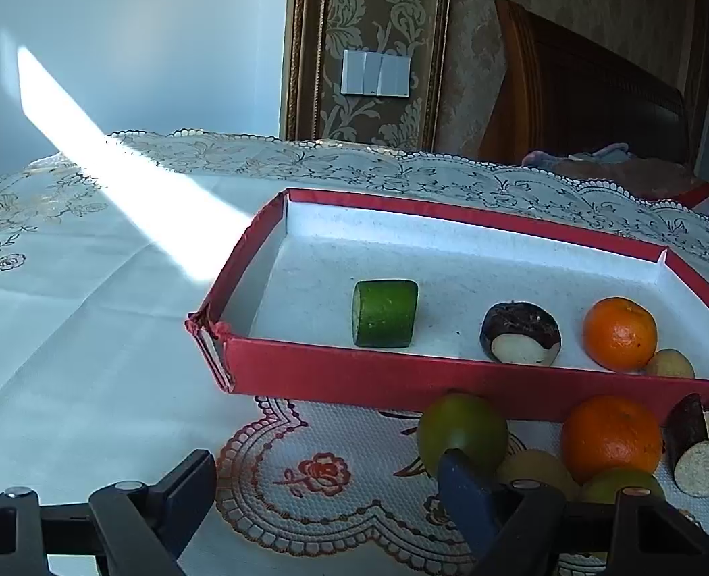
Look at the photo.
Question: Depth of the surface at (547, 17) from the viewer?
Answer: Maybe 130.7 centimetres.

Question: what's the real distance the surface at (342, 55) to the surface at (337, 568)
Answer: That's roughly 92.6 centimetres.

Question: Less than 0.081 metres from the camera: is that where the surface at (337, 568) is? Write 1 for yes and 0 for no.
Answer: 0

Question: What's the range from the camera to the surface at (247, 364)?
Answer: Close to 18.8 centimetres.

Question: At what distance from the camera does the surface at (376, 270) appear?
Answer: Approximately 32.3 centimetres.

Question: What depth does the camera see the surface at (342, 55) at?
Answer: Maybe 89.6 centimetres.

